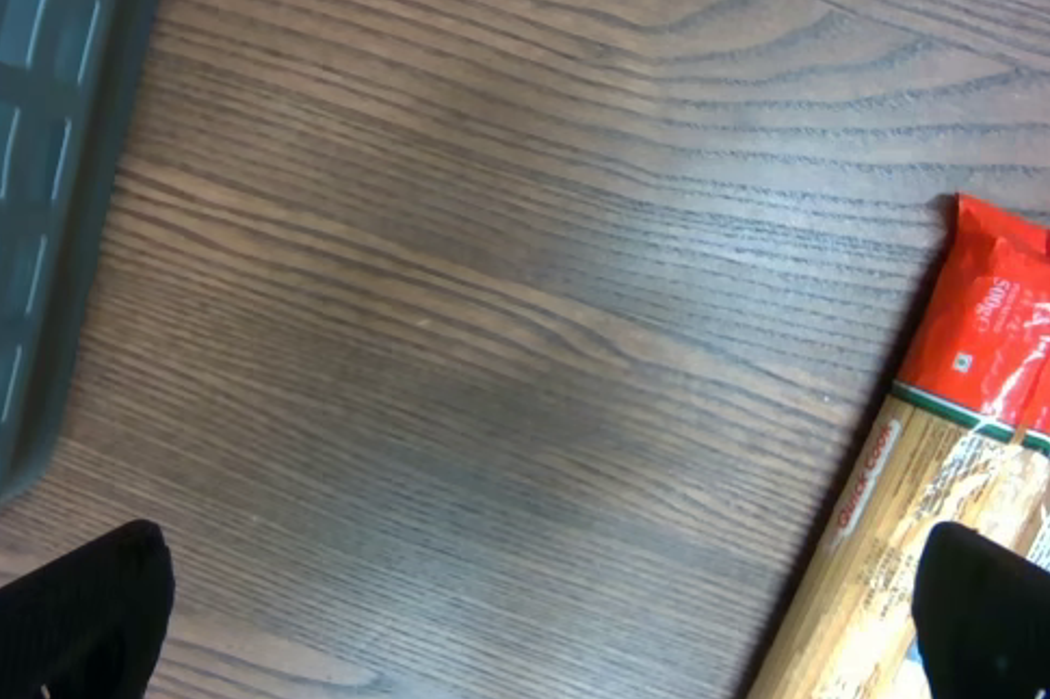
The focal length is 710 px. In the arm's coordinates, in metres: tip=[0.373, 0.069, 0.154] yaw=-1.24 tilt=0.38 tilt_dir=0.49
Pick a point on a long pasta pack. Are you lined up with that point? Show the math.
Long pasta pack: at (1042, 390)
Going straight down, the gripper lands at: (558, 372)
Offset right in the image ≈ 0.152 m
Offset up in the image ≈ 0.002 m
Image right, in the arm's axes = (cos(yaw), sin(yaw)) = (cos(-1.24), sin(-1.24)) = (0.325, -0.946)
Image up, in the arm's axes = (-sin(yaw), cos(yaw)) = (0.946, 0.325)
Move = offset right × image right + offset up × image up = 0.152 × (0.325, -0.946) + 0.002 × (0.946, 0.325) = (0.051, -0.143) m
New position = tip + move = (0.373, 0.069) + (0.051, -0.143) = (0.424, -0.074) m
Length of the move = √(0.051² + (-0.143)²) = 0.152 m
Lined up (within 0.02 m)? 0.152 ≥ 0.02, so no
